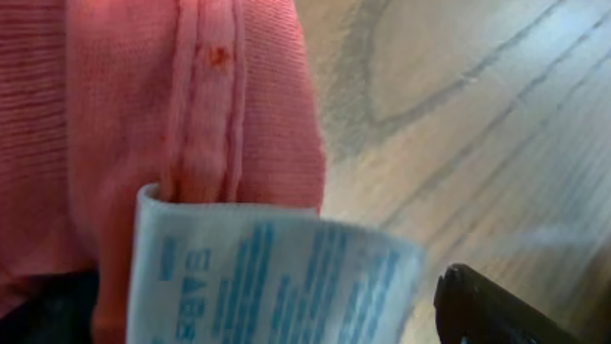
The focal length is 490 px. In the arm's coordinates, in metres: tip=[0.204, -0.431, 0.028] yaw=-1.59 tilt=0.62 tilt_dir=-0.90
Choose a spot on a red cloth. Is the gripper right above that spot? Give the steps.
Red cloth: at (47, 60)
Spot straight below the gripper: (200, 239)
Offset right in the image ≈ -0.036 m
Offset up in the image ≈ 0.044 m
Image right, in the arm's axes = (cos(yaw), sin(yaw)) = (cos(-1.59), sin(-1.59)) = (-0.019, -1.000)
Image up, in the arm's axes = (-sin(yaw), cos(yaw)) = (1.000, -0.019)
Move = offset right × image right + offset up × image up = -0.036 × (-0.019, -1.000) + 0.044 × (1.000, -0.019) = (0.045, 0.035) m
Target = tip + move = (0.204, -0.431) + (0.045, 0.035) = (0.249, -0.396) m
Distance to move = √(0.045² + 0.035²) = 0.057 m
Lined up (within 0.02 m)? 0.057 ≥ 0.02, so no
